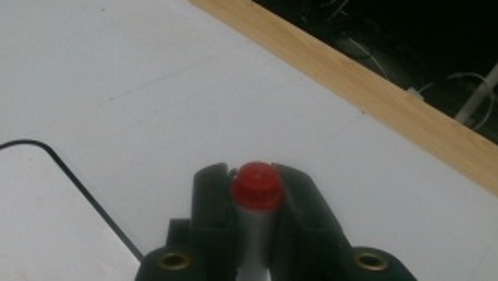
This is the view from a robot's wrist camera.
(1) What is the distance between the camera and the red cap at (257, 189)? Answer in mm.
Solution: It's 88 mm away.
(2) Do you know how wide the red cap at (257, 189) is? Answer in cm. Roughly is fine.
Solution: I'd estimate 1 cm.
